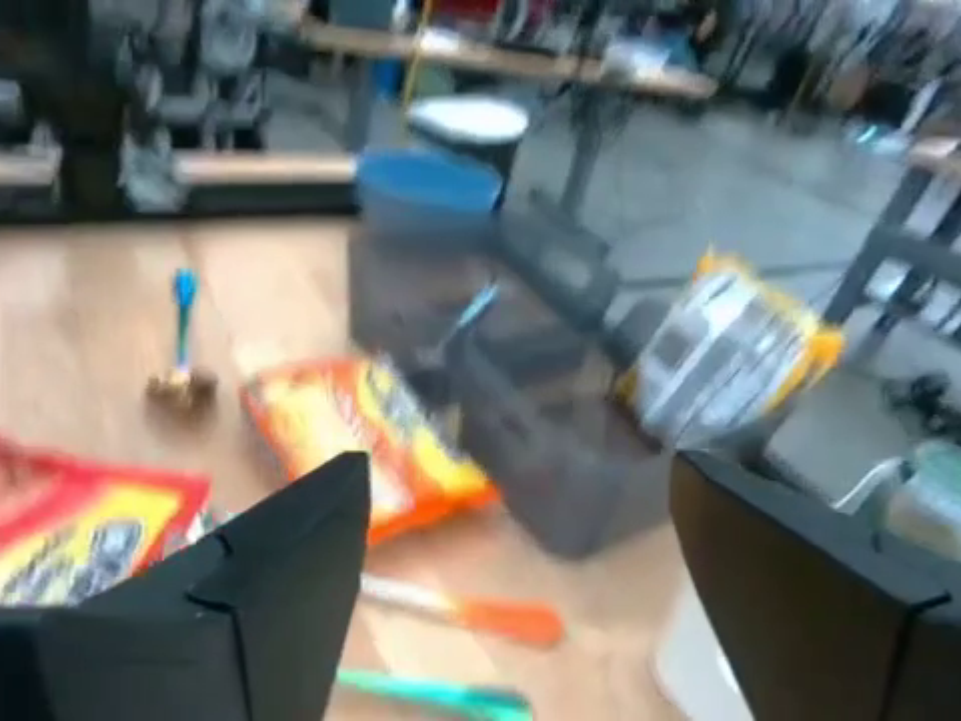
> how much do we translate the arm in the plane at right angles to the fingers to target the ramen packs near x=53, y=525
Roughly is fine. Spell it out.
one hundred eighty-five millimetres to the left, one hundred six millimetres down
> After going 69 millimetres forward, am I still short of the ramen packs near x=53, y=525? Answer yes or no.
yes
